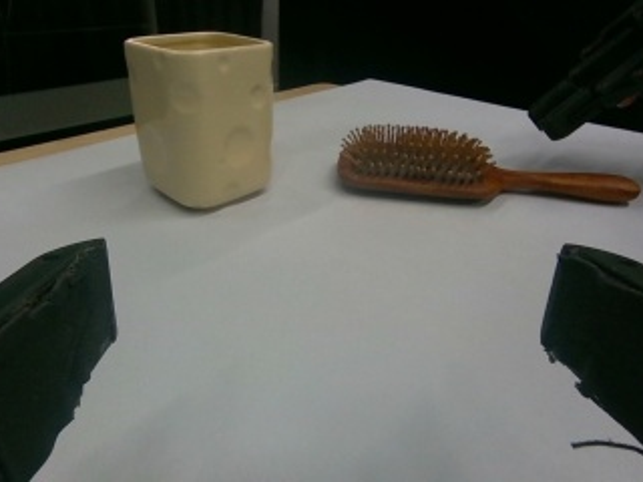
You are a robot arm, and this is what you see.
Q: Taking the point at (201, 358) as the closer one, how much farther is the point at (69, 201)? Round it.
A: 5 inches
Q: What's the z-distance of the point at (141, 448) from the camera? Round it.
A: 6 inches
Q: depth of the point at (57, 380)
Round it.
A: 3 inches
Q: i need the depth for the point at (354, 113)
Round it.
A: 22 inches
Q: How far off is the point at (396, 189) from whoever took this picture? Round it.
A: 14 inches
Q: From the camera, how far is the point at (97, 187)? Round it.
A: 14 inches
